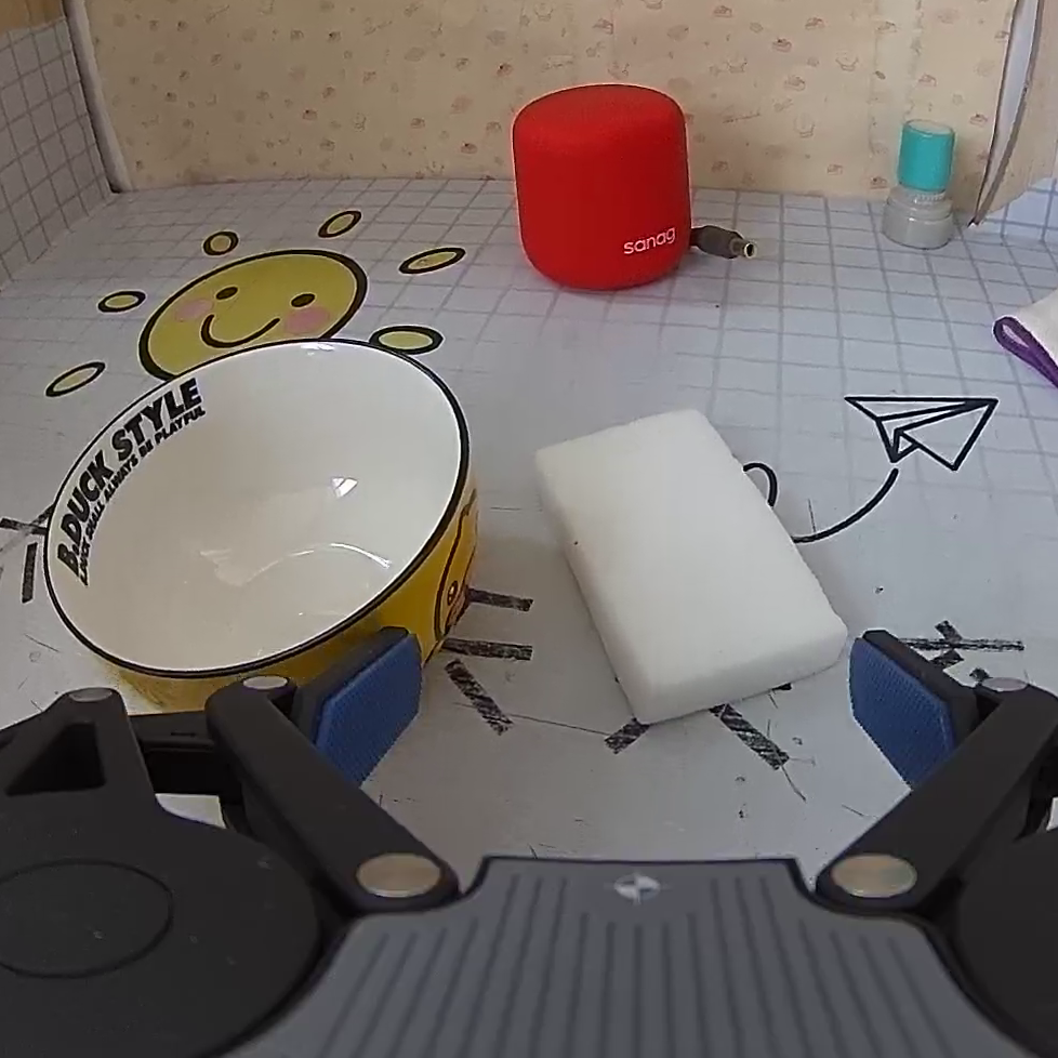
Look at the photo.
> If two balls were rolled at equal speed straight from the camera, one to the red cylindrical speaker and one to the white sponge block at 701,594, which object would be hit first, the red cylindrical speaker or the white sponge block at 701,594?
the white sponge block
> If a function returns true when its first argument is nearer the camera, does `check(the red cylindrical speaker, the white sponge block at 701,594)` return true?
no
